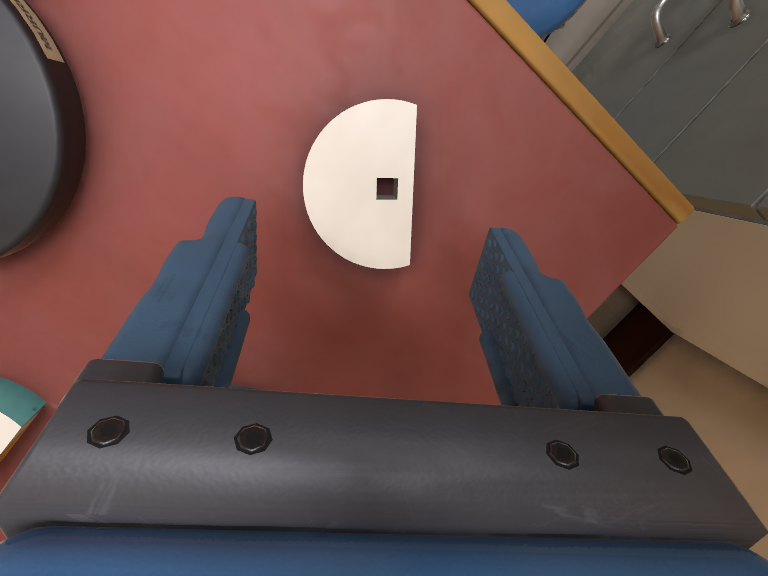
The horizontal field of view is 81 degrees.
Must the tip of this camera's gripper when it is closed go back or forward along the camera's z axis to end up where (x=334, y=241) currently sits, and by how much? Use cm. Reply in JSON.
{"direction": "forward", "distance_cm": 5.9}

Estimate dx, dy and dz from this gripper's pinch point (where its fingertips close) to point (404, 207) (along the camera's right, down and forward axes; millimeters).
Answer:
(14, -25, 58)

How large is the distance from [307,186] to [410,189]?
0.047m

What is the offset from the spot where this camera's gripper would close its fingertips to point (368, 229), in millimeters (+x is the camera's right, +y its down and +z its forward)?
(-3, -15, 59)

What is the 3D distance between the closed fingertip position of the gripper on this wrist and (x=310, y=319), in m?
0.100

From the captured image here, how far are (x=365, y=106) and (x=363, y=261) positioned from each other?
6.9cm

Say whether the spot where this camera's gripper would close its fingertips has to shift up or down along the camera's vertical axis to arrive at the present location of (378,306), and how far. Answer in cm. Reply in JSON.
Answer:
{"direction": "down", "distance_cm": 2.3}

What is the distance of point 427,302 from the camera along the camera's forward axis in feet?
0.805

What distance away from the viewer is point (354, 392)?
0.848ft

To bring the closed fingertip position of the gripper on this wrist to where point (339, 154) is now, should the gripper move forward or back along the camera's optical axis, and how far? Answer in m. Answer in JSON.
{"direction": "forward", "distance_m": 0.047}

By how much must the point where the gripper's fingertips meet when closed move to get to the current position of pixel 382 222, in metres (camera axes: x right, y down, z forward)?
(0.004, -0.018, 0.059)

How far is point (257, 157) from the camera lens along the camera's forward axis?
0.700 ft

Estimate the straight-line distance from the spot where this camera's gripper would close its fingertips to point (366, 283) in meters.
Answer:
0.086

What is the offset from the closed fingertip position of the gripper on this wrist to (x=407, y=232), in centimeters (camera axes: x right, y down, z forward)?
(1.6, -1.4, 6.2)

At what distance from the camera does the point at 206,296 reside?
0.321 feet

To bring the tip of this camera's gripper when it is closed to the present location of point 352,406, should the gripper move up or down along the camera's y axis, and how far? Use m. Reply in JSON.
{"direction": "down", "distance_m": 0.030}

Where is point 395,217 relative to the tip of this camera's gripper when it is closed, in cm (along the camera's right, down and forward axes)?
(1.0, -2.0, 5.9)

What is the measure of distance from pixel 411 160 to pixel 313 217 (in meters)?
0.051

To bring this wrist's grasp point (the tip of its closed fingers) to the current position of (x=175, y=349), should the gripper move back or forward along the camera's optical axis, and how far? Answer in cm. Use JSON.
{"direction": "back", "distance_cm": 6.9}

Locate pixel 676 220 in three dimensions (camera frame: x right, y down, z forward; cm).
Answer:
(15.8, -3.6, 24.5)
